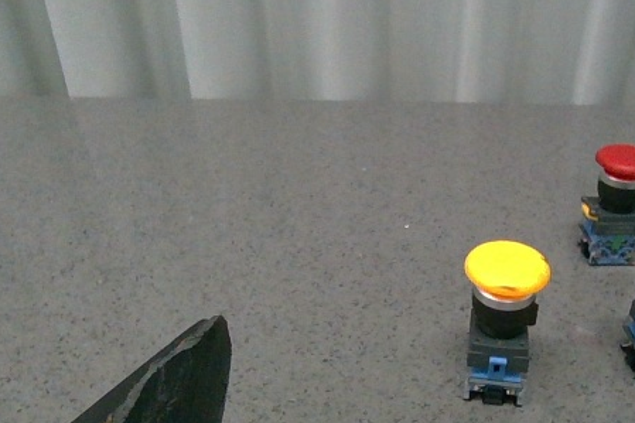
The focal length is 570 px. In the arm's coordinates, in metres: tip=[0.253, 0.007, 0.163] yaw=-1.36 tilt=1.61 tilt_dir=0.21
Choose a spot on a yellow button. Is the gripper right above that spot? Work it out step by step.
Yellow button: at (504, 316)
Spot straight below the gripper: below the picture
Gap right in the picture ~ 0.042 m
Gap up in the picture ~ 0.128 m
Picture right, in the arm's axes = (cos(yaw), sin(yaw)) = (cos(-1.36), sin(-1.36)) = (0.209, -0.978)
Picture up, in the arm's axes = (-sin(yaw), cos(yaw)) = (0.978, 0.209)
Move = gap right * picture right + gap up * picture up = 0.042 * (0.209, -0.978) + 0.128 * (0.978, 0.209) = (0.134, -0.014) m
New position = tip + move = (0.253, 0.007) + (0.134, -0.014) = (0.387, -0.007) m
Distance to move = sqrt(0.134**2 + (-0.014)**2) = 0.135 m
Lined up (within 0.02 m)? 0.135 >= 0.02, so no
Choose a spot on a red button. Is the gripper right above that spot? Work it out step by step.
Red button: at (617, 207)
Spot straight below the gripper: below the picture
Gap right in the picture ~ 0.136 m
Gap up in the picture ~ 0.248 m
Picture right, in the arm's axes = (cos(yaw), sin(yaw)) = (cos(-1.36), sin(-1.36)) = (0.209, -0.978)
Picture up, in the arm's axes = (-sin(yaw), cos(yaw)) = (0.978, 0.209)
Move = gap right * picture right + gap up * picture up = 0.136 * (0.209, -0.978) + 0.248 * (0.978, 0.209) = (0.271, -0.081) m
New position = tip + move = (0.253, 0.007) + (0.271, -0.081) = (0.524, -0.074) m
Distance to move = sqrt(0.271**2 + (-0.081)**2) = 0.283 m
Lined up (within 0.02 m)? 0.283 >= 0.02, so no
